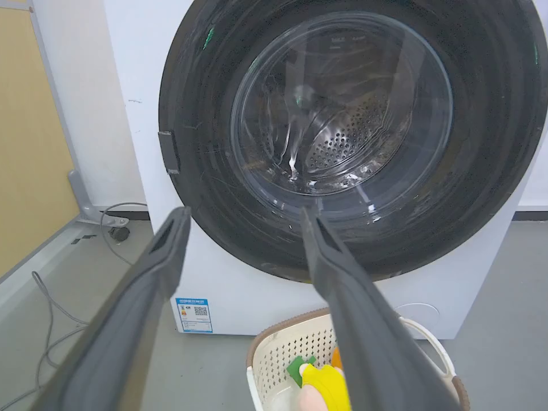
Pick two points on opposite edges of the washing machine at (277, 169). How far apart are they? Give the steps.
True size: about 54.0 cm
Endpoints: (140, 169), (528, 169)
Size in pixels = 528 - 140 = 388 px
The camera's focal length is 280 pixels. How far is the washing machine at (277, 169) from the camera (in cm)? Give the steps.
Depth = focal length * true size / size in pixels = 280 * 54.0 / 388 = 39.0 cm
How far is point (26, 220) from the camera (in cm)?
84.3
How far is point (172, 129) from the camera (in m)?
0.387
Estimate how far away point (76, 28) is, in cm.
85.3
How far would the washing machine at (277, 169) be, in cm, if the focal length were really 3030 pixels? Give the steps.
Depth = focal length * true size / size in pixels = 3030 * 54.0 / 388 = 421.7 cm
